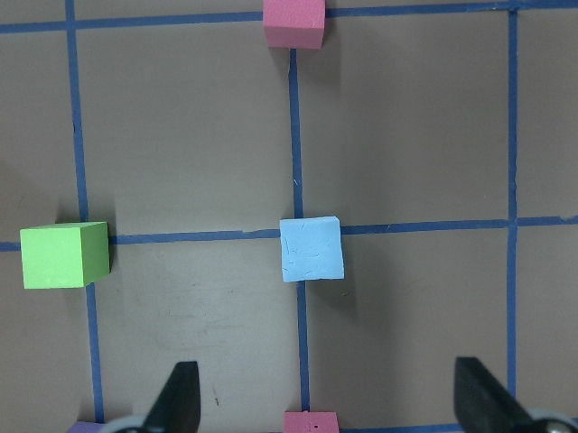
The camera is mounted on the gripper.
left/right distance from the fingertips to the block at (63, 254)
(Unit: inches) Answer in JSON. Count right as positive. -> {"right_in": -9.4}
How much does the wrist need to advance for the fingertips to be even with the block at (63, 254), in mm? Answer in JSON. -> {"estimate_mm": 252}
